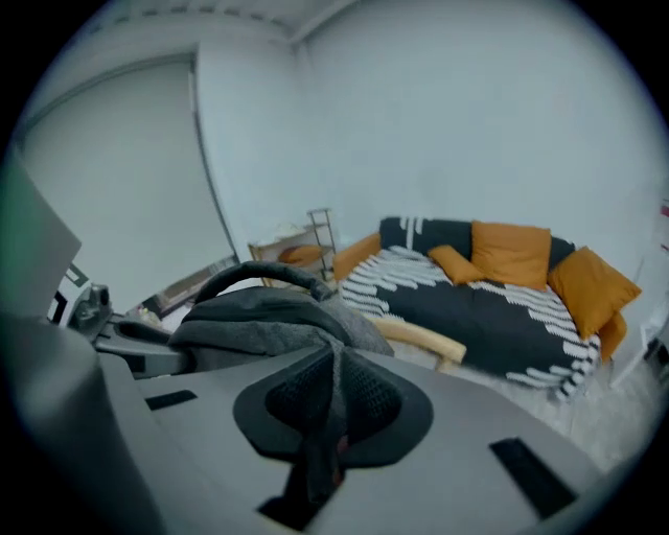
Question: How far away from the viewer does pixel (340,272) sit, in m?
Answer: I'd say 1.225 m.

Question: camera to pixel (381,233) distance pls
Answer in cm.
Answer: Somewhere near 158.5 cm.

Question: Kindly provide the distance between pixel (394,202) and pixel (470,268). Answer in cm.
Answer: 89.4 cm or so.

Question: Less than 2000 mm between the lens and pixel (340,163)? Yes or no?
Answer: yes

